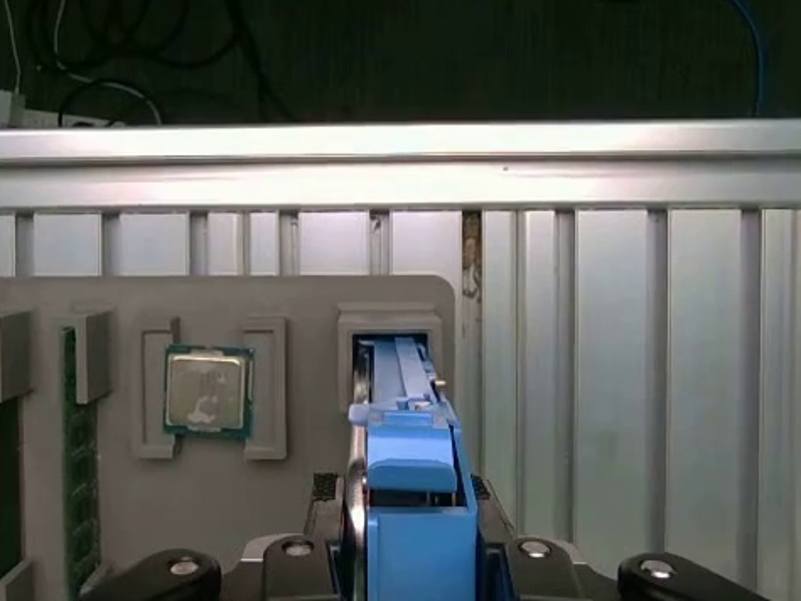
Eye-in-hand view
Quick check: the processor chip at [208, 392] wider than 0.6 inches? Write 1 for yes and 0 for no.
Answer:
1
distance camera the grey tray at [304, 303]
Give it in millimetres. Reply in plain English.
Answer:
The estimated depth of the grey tray at [304, 303] from the camera is 283 millimetres.
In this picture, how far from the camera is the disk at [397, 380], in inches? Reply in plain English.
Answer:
The disk at [397, 380] is at a depth of 7.1 inches.
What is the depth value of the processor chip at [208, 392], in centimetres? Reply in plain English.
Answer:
From the viewpoint of this photo, the processor chip at [208, 392] is 27.4 centimetres away.
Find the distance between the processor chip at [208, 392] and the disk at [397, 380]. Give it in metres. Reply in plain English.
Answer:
Measured point to point, the processor chip at [208, 392] and the disk at [397, 380] are 0.120 metres apart.
